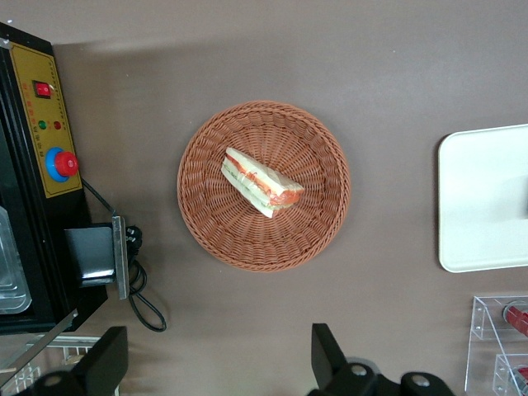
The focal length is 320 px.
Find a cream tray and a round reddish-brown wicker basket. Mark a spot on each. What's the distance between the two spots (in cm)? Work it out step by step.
Cream tray: pixel (487, 199), depth ≈ 58.5 cm
Round reddish-brown wicker basket: pixel (272, 239), depth ≈ 60.0 cm
Offset across the image ≈ 40.2 cm
Depth offset = 60.0 − 58.5 = 1.5 cm
Total distance = √(offset across the image² + depth offset²) = √(40.2² + 1.5²) = 40.2 cm
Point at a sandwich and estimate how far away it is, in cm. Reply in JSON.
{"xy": [262, 182], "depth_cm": 48.6}
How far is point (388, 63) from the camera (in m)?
0.548
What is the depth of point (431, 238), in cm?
60.7
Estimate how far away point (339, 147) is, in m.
0.523
